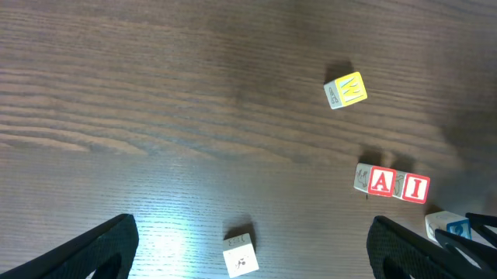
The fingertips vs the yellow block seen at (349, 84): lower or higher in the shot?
lower
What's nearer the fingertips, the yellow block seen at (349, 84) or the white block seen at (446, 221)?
the yellow block
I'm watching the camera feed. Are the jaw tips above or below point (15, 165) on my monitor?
below
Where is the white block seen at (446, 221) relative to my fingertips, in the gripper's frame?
right by 22.3 cm, down by 13.6 cm, forward by 14.4 cm
